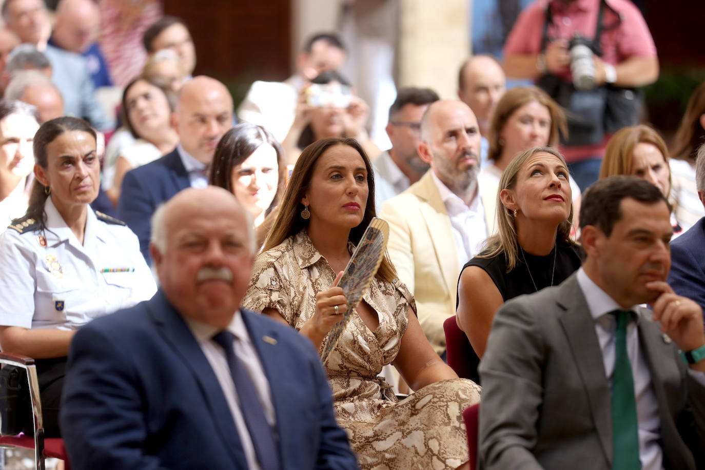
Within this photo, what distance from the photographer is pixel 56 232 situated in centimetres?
628

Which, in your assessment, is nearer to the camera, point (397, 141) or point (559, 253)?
point (559, 253)

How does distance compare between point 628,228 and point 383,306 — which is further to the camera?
point 383,306

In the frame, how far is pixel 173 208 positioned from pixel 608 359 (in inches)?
44.2

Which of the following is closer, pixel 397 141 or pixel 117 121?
pixel 397 141

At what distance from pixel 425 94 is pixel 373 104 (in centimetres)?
531

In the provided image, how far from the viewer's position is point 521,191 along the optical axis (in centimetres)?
567

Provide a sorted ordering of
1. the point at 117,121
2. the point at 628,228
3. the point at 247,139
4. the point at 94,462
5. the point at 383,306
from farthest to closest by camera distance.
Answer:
the point at 117,121, the point at 247,139, the point at 383,306, the point at 628,228, the point at 94,462

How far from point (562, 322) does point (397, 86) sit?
11.1 m

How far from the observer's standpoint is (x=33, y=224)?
6.20 meters

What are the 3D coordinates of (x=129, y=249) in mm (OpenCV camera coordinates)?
(-849, 56, 6730)

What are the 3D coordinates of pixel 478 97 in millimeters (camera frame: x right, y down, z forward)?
(780, -850, 10945)

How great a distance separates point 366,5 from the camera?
15.9 m

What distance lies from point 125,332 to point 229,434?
0.93 feet

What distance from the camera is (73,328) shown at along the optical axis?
611 centimetres

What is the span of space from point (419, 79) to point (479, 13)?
1.03 meters

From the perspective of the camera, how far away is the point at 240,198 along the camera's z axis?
24.9ft

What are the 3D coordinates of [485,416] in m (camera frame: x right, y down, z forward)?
(0.29, 0.40, 3.92)

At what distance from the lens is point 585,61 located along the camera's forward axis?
10.2m

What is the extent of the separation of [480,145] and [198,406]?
5.21m

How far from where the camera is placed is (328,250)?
5.78m

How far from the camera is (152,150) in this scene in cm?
1045

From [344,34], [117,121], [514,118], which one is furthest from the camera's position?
[344,34]
